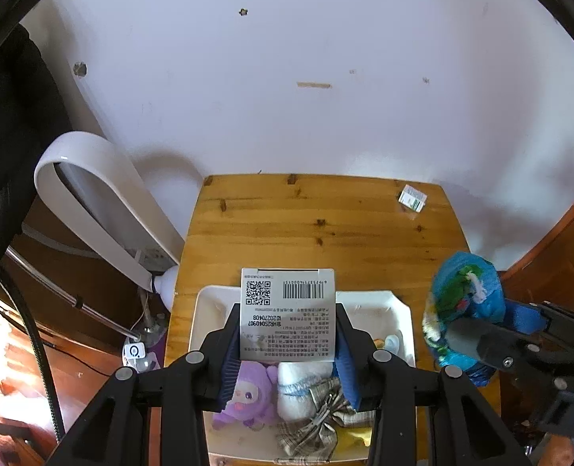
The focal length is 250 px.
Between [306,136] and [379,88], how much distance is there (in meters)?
0.19

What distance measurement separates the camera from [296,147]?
1.683 feet

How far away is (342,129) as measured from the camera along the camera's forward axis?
0.47 m

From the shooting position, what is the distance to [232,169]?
563mm

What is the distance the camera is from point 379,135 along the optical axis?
461 mm

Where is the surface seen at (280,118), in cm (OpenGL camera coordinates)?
(-1.3, 23.4, -46.2)

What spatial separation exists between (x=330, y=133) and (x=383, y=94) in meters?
0.14

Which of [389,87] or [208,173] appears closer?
[389,87]

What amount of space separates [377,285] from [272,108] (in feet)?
1.29

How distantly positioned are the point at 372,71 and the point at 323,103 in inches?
4.60

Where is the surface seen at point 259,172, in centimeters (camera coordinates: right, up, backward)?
(-6.4, 14.5, -56.6)

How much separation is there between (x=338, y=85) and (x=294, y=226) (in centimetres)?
29.3

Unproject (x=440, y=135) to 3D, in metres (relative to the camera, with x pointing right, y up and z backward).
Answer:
(0.335, 0.216, -0.426)

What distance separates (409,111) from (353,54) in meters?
0.16

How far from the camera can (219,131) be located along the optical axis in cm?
48.9

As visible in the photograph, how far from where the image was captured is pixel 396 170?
51.7 cm

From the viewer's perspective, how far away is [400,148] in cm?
47.3

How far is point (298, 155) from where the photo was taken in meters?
0.53

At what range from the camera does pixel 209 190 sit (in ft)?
1.82

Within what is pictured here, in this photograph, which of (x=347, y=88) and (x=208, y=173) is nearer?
(x=347, y=88)

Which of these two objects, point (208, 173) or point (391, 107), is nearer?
point (391, 107)
